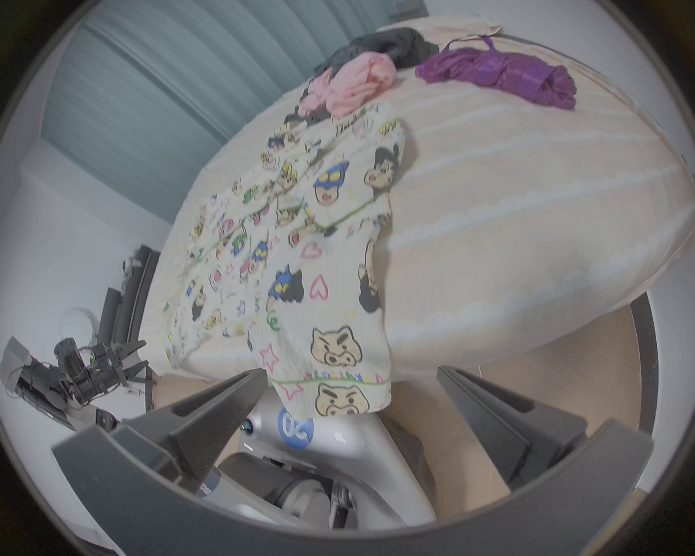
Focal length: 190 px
> Give the depth of the spot at (455, 240) relative to the camera.
5.4 in
> From the camera, how far is the spot at (425, 249)?
5.8 in
> Find the depth of the spot at (365, 361).
5.9 in
> How far away does the spot at (447, 219) sit from the point where this was shot?
5.8 in
> Along the viewing direction, how far away is the spot at (269, 432)?
13.0 in
> Estimate the distance between the camera and the spot at (303, 252).
7.6 in
> Estimate the camera's range to the spot at (405, 340).
5.5 in
